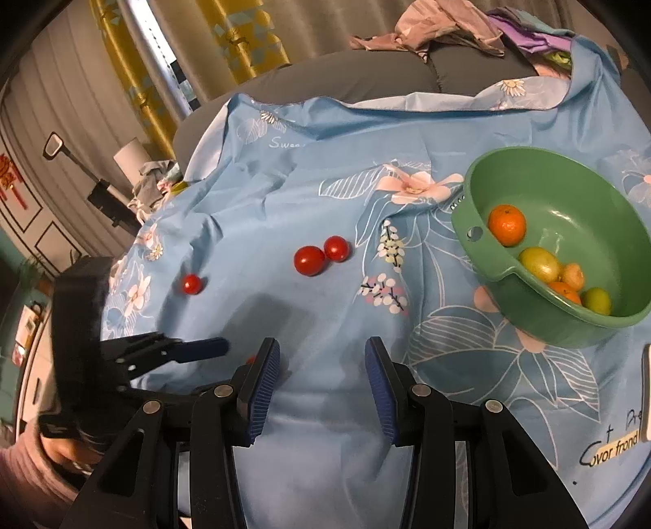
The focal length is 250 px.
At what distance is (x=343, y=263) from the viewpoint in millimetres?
257

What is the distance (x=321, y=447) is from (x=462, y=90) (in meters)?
0.636

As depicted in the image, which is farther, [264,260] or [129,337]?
[264,260]

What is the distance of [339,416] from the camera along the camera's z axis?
137 mm

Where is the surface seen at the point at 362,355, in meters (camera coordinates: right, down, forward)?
(0.026, 0.053, 0.167)

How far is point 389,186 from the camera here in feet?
0.871

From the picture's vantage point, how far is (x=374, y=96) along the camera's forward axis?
0.434 metres

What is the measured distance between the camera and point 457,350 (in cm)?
16.3

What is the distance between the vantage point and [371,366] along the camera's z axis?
0.101 meters

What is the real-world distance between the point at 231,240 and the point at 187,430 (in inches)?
13.08

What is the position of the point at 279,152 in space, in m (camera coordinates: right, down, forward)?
(-0.103, -0.291, 0.519)

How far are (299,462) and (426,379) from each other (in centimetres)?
11.0

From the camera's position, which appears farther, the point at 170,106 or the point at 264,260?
the point at 170,106

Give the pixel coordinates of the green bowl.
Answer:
(602, 322)

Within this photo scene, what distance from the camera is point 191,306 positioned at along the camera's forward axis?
29.5cm

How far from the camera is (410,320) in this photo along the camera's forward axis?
170 millimetres

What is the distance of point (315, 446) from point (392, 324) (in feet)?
0.335

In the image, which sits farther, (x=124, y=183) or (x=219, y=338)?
(x=124, y=183)
